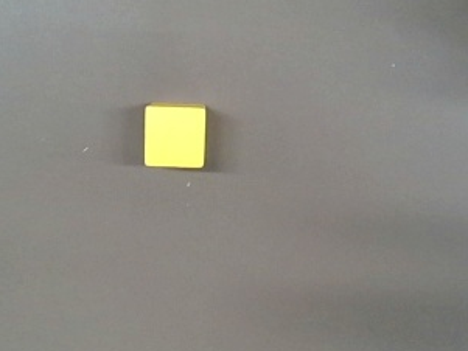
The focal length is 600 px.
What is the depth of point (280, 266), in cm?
56.2
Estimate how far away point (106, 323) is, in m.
0.58
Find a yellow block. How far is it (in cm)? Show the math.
Pixel: (173, 125)
Endpoints: (175, 104), (175, 166)
Span in the image = 166 - 104 = 62 px
True span ≈ 5.1 cm
Depth = focal length × true span / span in the image = 600 × 5.1 / 62 = 49.4 cm
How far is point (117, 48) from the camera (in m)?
0.53
